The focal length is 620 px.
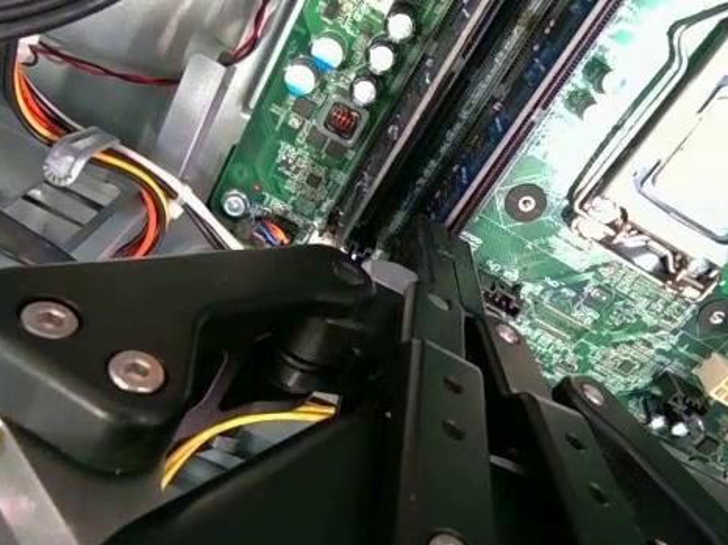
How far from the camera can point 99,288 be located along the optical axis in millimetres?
84

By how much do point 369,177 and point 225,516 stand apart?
109 mm

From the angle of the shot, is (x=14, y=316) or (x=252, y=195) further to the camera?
(x=252, y=195)

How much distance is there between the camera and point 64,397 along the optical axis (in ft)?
0.225

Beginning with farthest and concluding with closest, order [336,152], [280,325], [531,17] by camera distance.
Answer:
[336,152]
[531,17]
[280,325]

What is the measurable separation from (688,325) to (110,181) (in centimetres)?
18.1

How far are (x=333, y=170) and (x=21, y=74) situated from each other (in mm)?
79

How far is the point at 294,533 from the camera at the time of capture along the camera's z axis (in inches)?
2.62

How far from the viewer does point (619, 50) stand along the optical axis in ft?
0.519

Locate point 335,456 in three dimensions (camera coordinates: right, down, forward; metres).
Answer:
(-0.004, 0.024, 0.080)

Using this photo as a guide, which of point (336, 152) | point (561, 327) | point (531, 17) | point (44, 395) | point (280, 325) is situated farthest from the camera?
point (561, 327)

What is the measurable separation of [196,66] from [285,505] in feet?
0.453

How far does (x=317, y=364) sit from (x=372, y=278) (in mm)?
28

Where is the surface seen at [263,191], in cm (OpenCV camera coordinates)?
(-2.9, -2.4, 18.4)

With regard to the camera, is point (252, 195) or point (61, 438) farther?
point (252, 195)

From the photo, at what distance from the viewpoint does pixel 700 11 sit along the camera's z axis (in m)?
0.152

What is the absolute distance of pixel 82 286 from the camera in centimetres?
8.3

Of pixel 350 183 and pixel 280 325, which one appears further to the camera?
pixel 350 183

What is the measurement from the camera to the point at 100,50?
183mm

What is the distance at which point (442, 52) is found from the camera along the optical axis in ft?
0.476

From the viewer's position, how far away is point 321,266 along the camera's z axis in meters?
0.116

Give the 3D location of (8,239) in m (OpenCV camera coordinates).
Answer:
(-0.069, -0.006, 0.122)

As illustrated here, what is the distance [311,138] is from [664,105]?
9.5 centimetres
